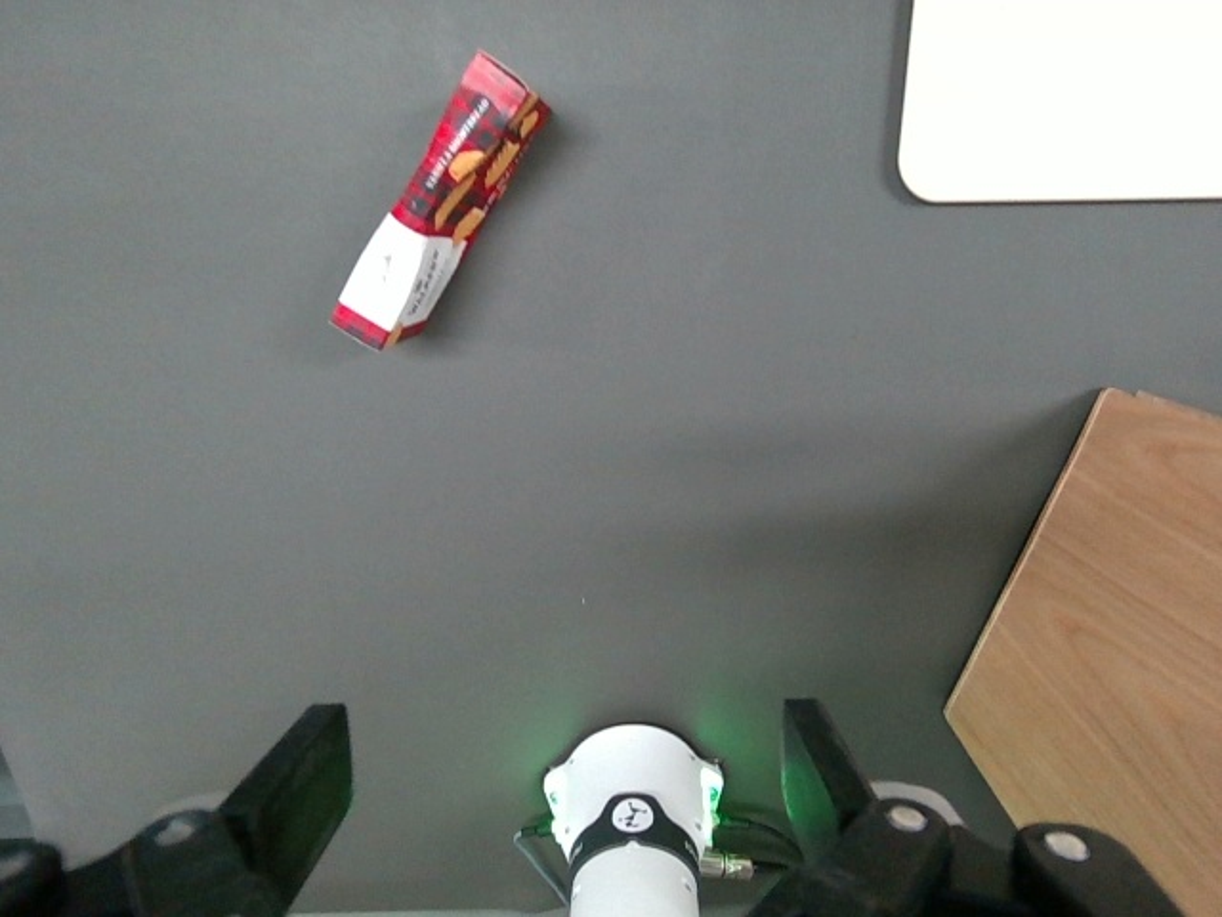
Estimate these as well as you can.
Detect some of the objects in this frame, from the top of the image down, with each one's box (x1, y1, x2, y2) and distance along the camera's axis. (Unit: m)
- white rectangular board: [899, 0, 1222, 203], 0.563 m
- red snack box: [332, 52, 550, 350], 0.539 m

